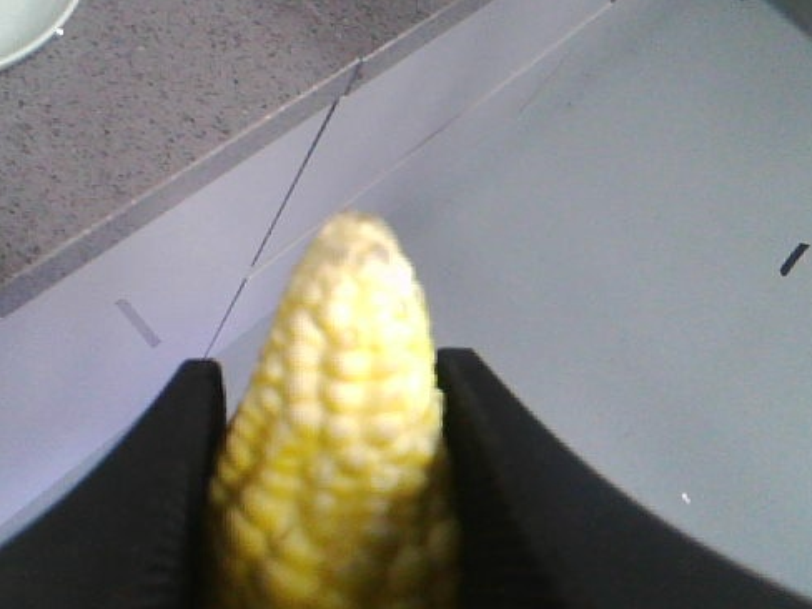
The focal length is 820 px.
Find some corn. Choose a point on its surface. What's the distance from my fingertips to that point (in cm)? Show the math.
Where the fingertips would meet: at (328, 403), depth ≈ 12.0 cm
Corn: at (331, 519), depth ≈ 8.2 cm
Ahead = object depth - fingertip depth = 8.2 - 12.0 = -3.8 cm
Right of the fingertips ≈ 0.0 cm
Down from the fingertips ≈ 0.2 cm
Total distance = sqrt(ahead^2 + right^2 + down^2) = sqrt((-3.8)^2 + 0.0^2 + 0.2^2) = 3.8 cm
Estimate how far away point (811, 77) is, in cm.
210.8
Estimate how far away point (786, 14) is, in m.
2.206
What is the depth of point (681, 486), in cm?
142.5
